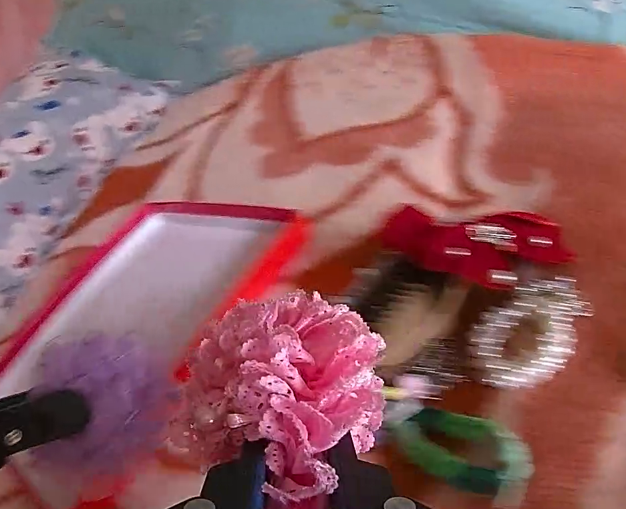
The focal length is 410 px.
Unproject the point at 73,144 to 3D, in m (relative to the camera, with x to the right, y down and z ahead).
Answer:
(-0.344, -0.175, 0.518)

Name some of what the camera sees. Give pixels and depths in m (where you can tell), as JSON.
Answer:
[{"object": "box", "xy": [219, 213], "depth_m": 0.380}, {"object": "red bow clip", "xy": [480, 246], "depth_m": 0.235}, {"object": "orange blanket", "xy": [620, 146], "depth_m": 0.294}, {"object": "purple flower", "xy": [112, 387], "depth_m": 0.151}, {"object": "green braided band", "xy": [459, 453]}, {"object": "dark comb clip", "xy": [406, 293], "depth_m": 0.236}]

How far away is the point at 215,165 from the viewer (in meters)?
0.484

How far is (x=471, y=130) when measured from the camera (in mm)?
392

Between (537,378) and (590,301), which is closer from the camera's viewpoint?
(537,378)

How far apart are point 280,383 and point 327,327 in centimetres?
2.8

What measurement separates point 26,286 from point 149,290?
256mm

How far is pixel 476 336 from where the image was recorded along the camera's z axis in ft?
0.734

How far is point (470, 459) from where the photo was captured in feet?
0.539

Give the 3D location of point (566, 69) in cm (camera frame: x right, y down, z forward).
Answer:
(28.6, -22.4, 37.1)

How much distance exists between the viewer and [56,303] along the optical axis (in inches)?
13.76

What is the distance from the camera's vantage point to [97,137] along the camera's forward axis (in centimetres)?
55.3

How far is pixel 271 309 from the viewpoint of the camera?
0.430 feet

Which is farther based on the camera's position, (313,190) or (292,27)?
(292,27)

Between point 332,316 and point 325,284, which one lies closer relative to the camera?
point 332,316

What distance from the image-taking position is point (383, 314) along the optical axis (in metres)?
0.231

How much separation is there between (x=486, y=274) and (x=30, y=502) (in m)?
0.334

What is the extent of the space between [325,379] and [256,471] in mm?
34
